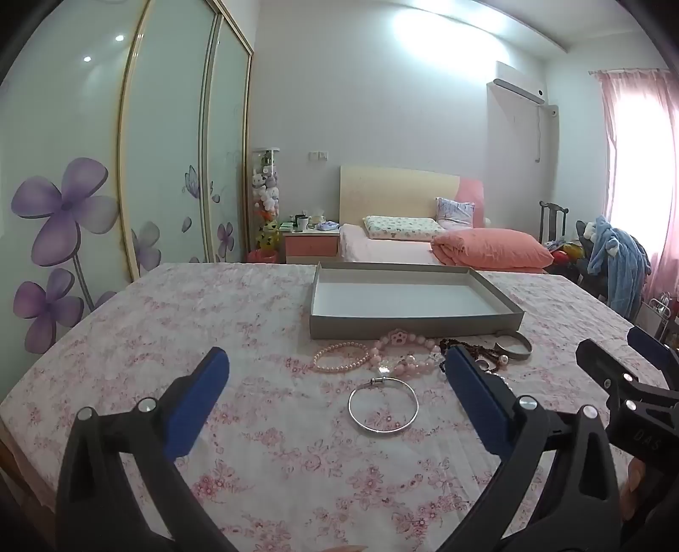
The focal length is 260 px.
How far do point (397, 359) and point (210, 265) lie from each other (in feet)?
1.592

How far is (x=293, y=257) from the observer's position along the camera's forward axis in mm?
2170

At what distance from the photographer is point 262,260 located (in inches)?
81.52

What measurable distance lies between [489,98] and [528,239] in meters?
1.881

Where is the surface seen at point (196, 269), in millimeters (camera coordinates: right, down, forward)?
(-331, -17, 545)

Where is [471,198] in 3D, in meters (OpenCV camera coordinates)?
(1.342, -0.792, 2.304)

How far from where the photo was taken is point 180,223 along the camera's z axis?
1.221 metres

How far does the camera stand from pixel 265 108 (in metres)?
1.988

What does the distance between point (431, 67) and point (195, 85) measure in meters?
2.186

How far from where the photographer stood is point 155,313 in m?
0.356

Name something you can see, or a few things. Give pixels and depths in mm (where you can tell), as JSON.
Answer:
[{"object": "paw charm", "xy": [399, 338], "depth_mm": 317}, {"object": "wardrobe", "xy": [170, 170], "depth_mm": 1047}, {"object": "wide silver cuff", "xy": [516, 347], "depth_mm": 303}, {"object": "pink pearl bracelet", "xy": [317, 361]}, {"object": "empty grey shallow box", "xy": [416, 325], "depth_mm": 322}, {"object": "thin silver bangle", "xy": [350, 406]}]

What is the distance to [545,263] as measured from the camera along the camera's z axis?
4.034 feet

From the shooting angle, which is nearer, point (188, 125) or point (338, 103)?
point (188, 125)

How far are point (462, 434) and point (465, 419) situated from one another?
0.020 meters

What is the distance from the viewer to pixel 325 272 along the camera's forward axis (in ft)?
1.659

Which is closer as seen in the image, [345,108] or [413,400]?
[413,400]

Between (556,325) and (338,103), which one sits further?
(338,103)

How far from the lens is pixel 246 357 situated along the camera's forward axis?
286 mm
